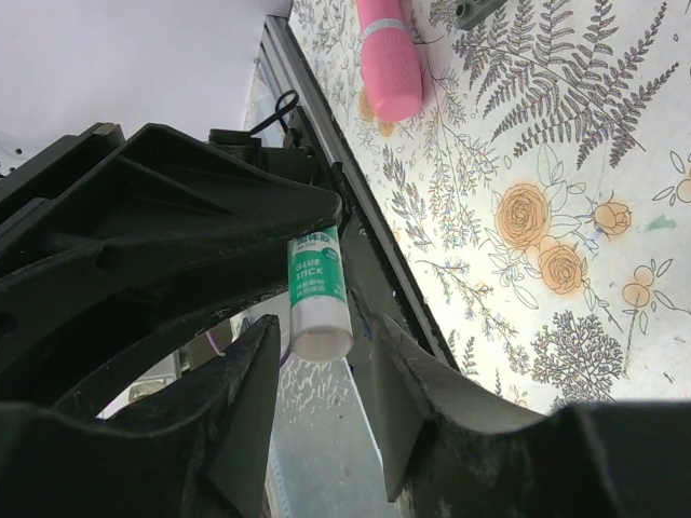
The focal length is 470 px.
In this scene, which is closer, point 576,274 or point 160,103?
point 576,274

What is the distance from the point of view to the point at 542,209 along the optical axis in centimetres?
27.2

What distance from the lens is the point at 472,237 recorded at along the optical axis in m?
0.32

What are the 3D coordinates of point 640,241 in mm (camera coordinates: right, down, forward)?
(138, -8, 223)

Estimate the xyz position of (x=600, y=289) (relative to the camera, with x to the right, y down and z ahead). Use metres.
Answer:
(0.130, 0.016, 0.242)

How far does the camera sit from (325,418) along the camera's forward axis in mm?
561

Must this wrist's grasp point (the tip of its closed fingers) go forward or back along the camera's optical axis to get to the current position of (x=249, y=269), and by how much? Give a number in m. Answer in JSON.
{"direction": "forward", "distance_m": 0.034}

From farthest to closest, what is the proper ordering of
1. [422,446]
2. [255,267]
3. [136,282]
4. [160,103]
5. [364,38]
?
[160,103] → [364,38] → [255,267] → [136,282] → [422,446]

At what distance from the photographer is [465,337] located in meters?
0.33

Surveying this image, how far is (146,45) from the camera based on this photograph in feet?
2.21

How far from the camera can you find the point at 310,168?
1.731 feet

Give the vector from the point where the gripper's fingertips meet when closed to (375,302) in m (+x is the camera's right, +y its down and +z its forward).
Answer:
(0.034, 0.021, 0.294)

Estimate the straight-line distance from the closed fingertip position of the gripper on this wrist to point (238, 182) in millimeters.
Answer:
65

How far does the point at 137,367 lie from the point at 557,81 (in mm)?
253

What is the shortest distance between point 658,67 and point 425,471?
22.8cm

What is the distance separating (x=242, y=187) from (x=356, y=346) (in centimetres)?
32.8

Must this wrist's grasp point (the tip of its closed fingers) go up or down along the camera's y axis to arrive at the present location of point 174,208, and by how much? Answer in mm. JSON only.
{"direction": "up", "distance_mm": 38}

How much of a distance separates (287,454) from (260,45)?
0.64 meters

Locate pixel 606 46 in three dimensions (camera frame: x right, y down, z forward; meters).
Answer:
(0.128, -0.104, 0.234)

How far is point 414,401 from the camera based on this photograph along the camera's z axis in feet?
0.26

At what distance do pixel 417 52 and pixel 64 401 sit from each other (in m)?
0.34

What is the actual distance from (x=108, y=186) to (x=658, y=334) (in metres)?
0.24

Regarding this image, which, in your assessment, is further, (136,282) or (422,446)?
(136,282)

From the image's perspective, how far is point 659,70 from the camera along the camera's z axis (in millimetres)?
213

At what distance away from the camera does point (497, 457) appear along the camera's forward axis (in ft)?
0.15

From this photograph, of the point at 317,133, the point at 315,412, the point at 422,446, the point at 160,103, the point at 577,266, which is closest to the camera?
the point at 422,446
